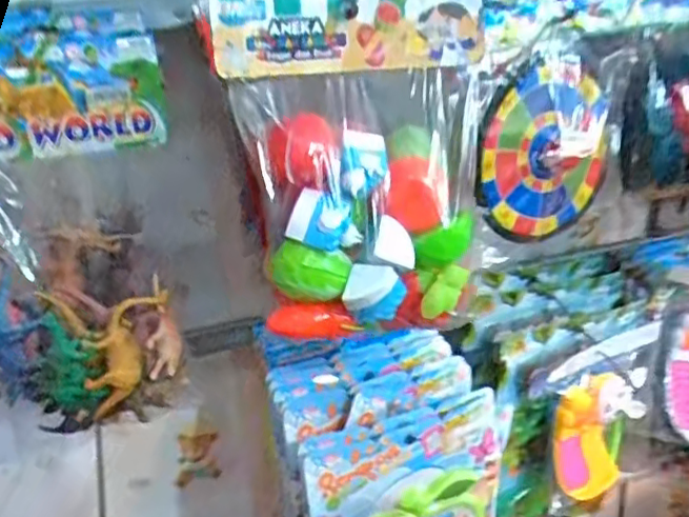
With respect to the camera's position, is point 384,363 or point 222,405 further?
point 222,405

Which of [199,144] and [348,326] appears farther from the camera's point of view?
[199,144]

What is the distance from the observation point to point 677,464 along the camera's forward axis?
97.3cm

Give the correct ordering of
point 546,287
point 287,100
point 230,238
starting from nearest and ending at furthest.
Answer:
point 287,100 → point 230,238 → point 546,287

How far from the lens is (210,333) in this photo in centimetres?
83.3

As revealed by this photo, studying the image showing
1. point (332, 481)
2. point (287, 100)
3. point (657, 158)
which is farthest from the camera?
point (657, 158)

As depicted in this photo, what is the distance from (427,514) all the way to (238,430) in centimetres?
33.4

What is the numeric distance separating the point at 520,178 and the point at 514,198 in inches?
0.86

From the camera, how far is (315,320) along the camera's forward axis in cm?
53.8

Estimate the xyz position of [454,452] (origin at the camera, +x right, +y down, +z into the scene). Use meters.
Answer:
(0.113, 0.198, 0.677)

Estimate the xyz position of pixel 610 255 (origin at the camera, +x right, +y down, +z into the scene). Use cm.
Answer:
(37.7, -0.5, 93.0)

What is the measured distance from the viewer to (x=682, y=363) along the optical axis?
0.886 metres

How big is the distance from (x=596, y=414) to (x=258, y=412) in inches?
17.43

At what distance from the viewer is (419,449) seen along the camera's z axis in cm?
65.5

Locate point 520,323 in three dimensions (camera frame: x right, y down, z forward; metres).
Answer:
(0.237, 0.088, 0.887)

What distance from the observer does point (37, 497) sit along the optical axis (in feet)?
2.899

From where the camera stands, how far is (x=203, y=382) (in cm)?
87.2

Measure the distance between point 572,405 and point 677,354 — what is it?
0.192 meters

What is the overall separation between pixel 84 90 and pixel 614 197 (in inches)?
20.59

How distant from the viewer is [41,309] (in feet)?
1.820

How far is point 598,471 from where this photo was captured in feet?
2.987

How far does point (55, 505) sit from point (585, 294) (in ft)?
2.546

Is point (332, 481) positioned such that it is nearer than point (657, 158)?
Yes
